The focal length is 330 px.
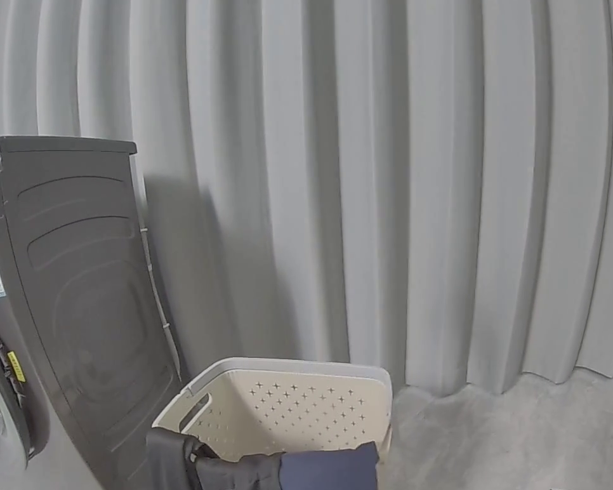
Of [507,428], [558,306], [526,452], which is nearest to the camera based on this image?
[526,452]

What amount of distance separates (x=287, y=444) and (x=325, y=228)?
1.830ft

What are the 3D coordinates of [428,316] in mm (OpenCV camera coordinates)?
(358, 205, 918)

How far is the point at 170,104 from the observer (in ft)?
3.066

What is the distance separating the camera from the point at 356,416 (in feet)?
1.956

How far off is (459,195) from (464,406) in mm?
658

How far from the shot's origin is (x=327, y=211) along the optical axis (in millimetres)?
908

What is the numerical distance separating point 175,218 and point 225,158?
0.760ft

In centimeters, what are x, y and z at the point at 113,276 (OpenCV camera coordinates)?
(-42.1, 5.0, 69.3)

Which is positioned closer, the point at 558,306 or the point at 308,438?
the point at 308,438

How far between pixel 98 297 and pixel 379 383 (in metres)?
0.586

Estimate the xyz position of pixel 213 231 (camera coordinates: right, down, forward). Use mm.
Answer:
(-264, -42, 965)

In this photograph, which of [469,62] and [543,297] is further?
[543,297]

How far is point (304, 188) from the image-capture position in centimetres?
86.6

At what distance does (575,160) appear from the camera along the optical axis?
0.772m

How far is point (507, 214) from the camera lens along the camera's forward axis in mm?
821

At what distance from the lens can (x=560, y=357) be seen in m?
0.846

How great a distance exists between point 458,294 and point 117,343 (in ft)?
2.859

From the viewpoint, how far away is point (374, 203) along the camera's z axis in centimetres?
84.4

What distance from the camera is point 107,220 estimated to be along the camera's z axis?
2.282 ft

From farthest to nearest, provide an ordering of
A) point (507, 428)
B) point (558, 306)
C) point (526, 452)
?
point (558, 306) → point (507, 428) → point (526, 452)

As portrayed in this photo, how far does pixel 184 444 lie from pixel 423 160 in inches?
33.01
